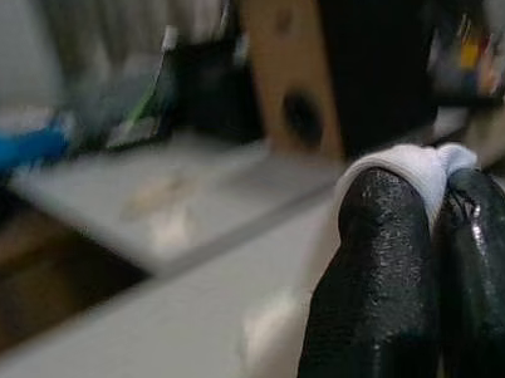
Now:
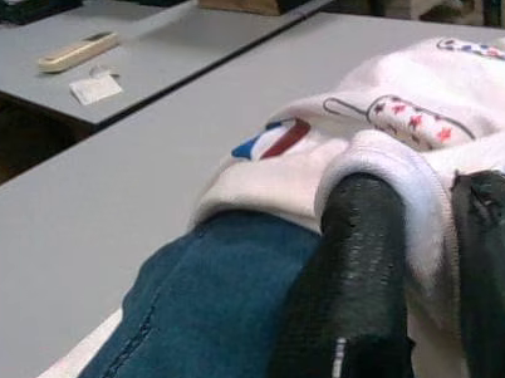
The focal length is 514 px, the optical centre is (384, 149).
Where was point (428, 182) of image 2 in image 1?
moved
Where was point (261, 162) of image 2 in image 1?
hidden
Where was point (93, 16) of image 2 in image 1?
[178, 149]
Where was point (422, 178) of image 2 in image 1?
moved
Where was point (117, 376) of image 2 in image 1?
out of view
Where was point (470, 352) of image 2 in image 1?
on the gripper
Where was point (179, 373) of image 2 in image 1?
out of view
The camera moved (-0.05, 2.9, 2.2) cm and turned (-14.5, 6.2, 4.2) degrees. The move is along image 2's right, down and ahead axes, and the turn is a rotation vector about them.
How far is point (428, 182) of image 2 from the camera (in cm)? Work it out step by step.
Same point in image 1: it moved, so can't triangulate
Estimated depth ≈ 9.2 cm
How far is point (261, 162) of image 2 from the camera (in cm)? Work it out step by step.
Same point in image 1: hidden, so can't triangulate
Estimated depth ≈ 23.2 cm
